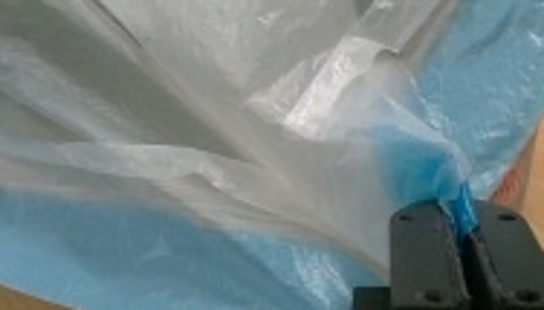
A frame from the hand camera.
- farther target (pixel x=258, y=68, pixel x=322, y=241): pixel x=258, y=68
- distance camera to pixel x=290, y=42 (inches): 6
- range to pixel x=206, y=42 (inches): 6
